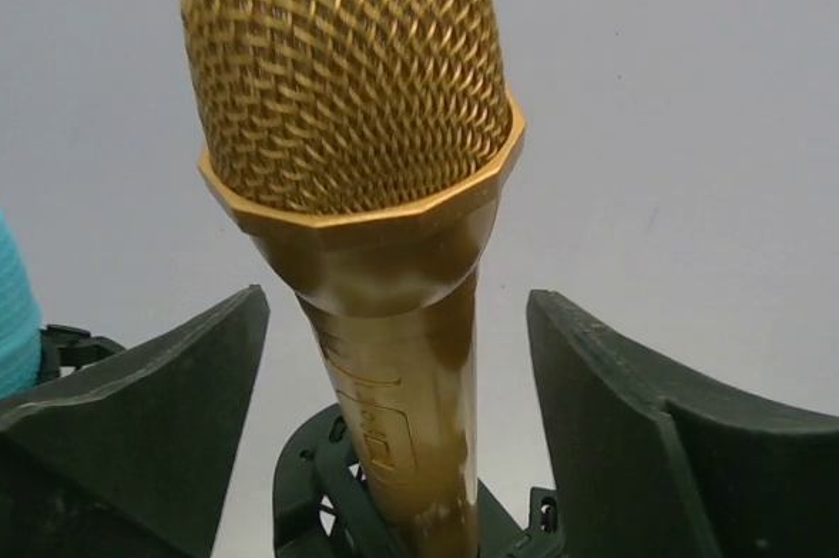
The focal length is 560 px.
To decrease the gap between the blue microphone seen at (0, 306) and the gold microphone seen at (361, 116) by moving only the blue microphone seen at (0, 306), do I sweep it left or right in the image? Right.
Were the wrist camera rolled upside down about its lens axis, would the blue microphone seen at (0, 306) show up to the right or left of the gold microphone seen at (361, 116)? Right.
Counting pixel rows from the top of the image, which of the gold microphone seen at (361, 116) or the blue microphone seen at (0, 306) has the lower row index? The gold microphone.
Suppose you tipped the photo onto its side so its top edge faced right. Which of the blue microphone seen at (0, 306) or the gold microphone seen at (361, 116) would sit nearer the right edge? The gold microphone.
